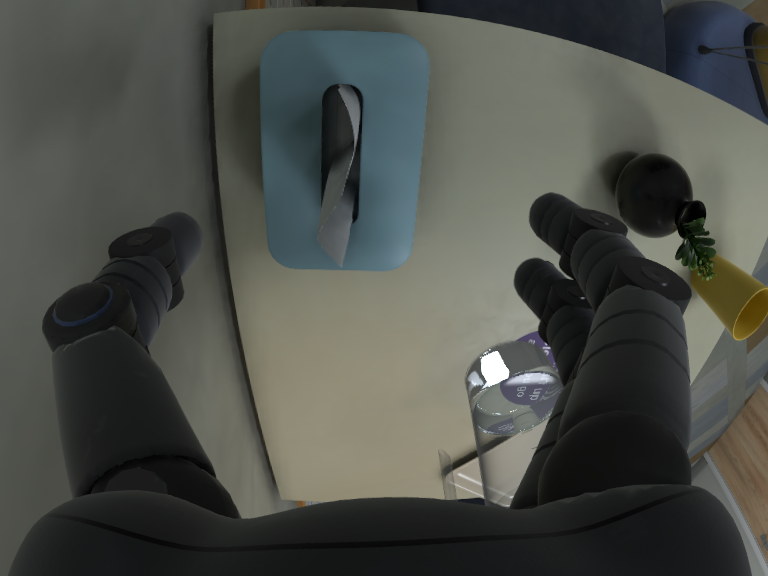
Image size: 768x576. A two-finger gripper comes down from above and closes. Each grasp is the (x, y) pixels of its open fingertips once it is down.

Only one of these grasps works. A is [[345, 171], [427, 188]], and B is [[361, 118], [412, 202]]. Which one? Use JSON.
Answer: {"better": "A", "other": "too_narrow"}

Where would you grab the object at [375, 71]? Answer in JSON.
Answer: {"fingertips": [[255, 148], [340, 148]]}

